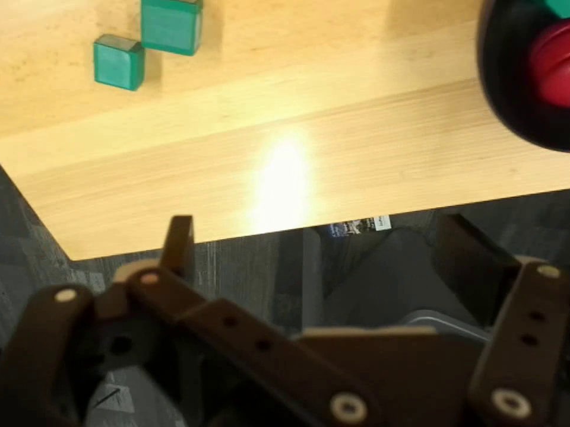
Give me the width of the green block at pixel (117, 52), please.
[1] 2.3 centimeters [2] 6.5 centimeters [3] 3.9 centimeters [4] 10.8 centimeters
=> [3]
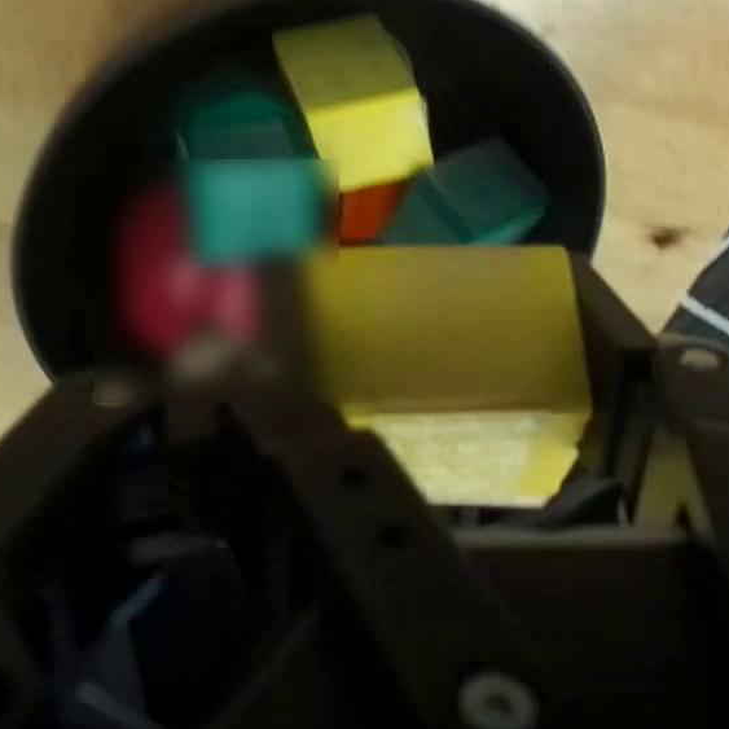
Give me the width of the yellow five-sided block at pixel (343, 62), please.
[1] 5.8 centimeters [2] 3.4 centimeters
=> [2]
